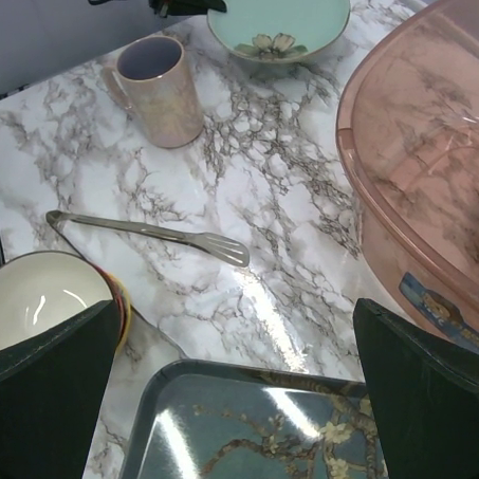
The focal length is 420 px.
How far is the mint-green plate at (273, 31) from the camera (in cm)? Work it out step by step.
Real size ≈ 18.3 cm
Edge pixels: (212, 31), (343, 31)
Size in pixels = 343 - 212 = 131 px
Distance = focal length · real size / size in pixels = 420 · 18.3 / 131 = 58.7 cm
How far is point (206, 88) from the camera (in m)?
0.632
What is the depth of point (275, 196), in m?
0.518
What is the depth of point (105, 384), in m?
0.135
